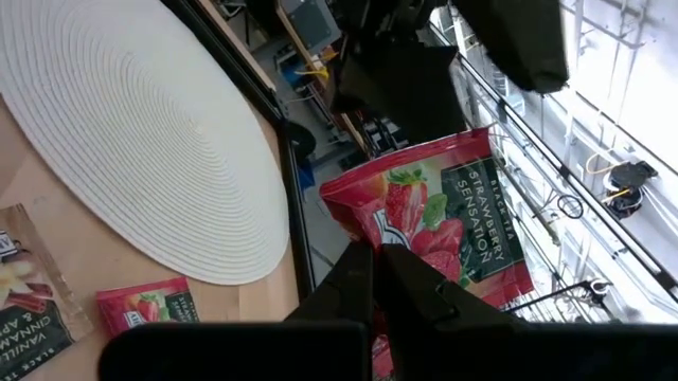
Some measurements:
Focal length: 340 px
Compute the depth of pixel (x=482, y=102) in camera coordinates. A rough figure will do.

Maybe 509cm.

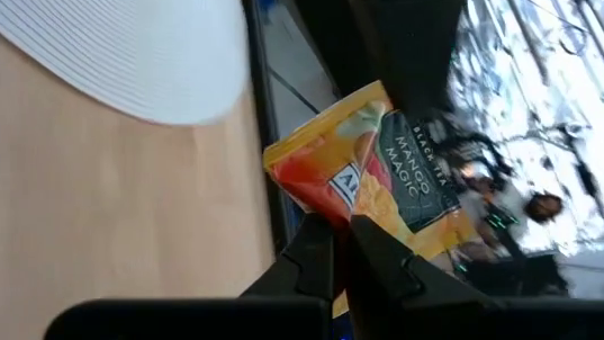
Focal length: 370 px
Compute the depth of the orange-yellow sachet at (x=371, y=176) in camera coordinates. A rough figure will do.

Maybe 11cm.

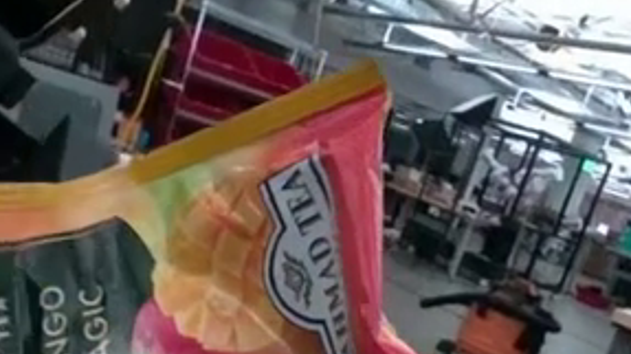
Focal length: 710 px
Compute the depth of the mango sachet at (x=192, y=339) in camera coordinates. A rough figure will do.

Maybe 11cm.

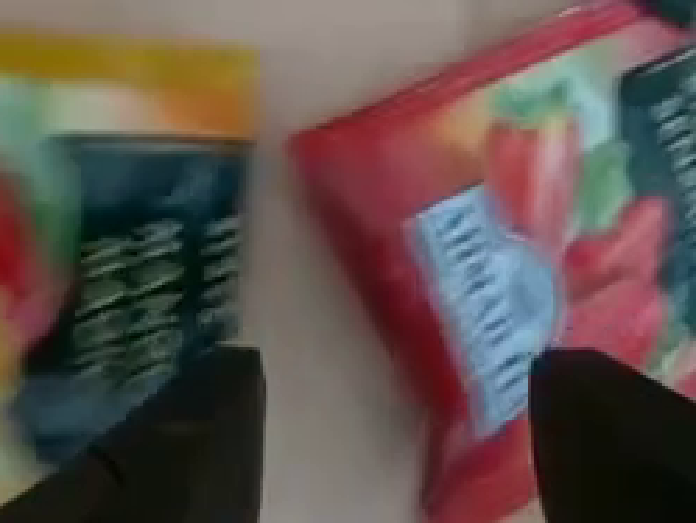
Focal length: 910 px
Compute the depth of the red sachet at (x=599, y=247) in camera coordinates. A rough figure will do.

Maybe 13cm.

